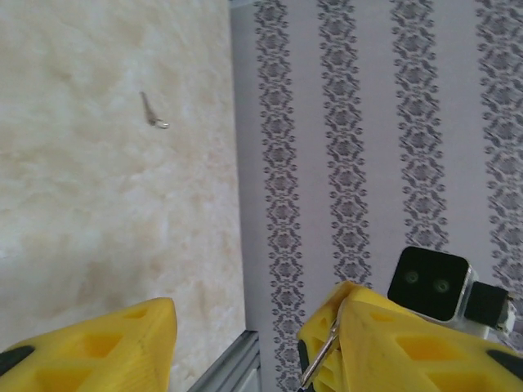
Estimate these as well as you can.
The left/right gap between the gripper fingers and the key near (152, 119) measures 0.128 m left.
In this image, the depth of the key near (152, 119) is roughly 0.386 m.
